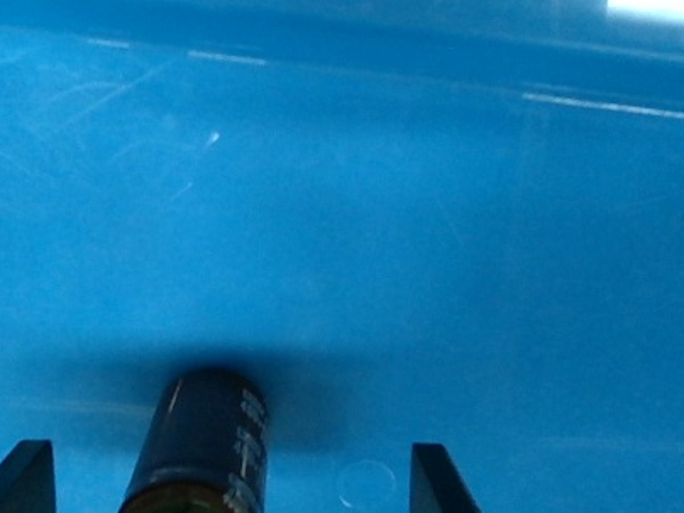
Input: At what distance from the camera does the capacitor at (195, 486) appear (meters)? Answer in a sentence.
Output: In camera coordinates, the capacitor at (195, 486) has a depth of 0.125 meters.
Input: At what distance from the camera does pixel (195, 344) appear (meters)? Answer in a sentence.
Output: In camera coordinates, pixel (195, 344) has a depth of 0.163 meters.
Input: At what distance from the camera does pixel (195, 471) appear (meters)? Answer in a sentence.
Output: In camera coordinates, pixel (195, 471) has a depth of 0.127 meters.
